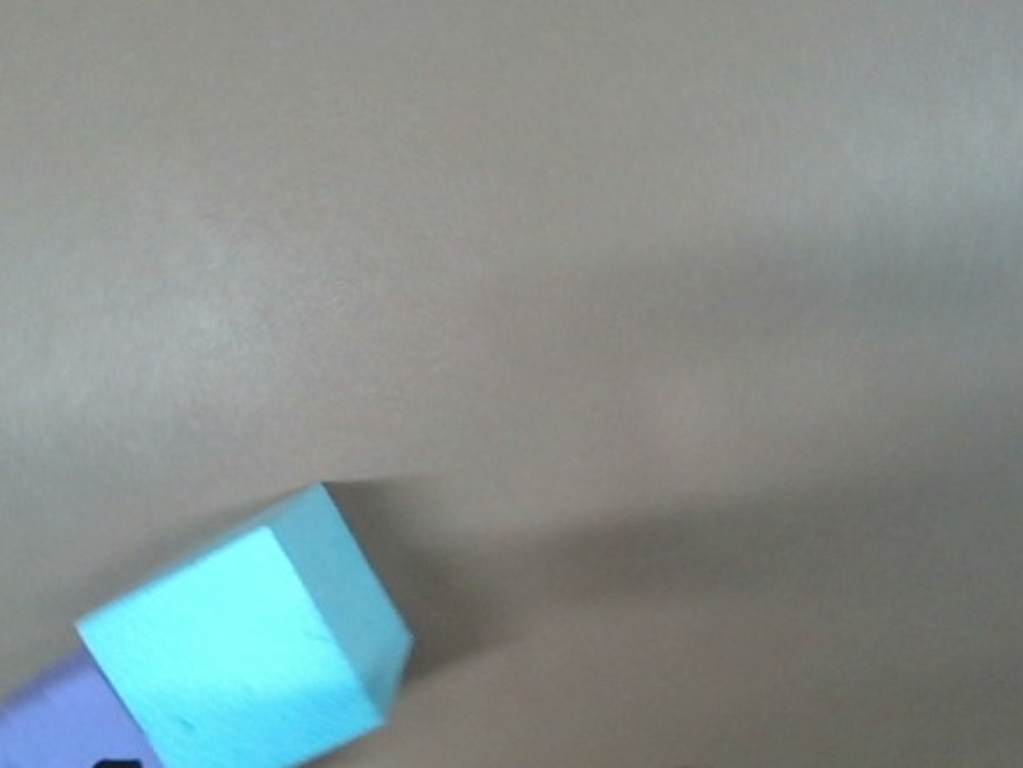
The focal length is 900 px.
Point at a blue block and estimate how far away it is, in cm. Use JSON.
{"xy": [256, 657], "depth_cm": 23.0}
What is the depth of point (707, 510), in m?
0.280
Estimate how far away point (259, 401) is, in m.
0.280
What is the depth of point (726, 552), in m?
0.282
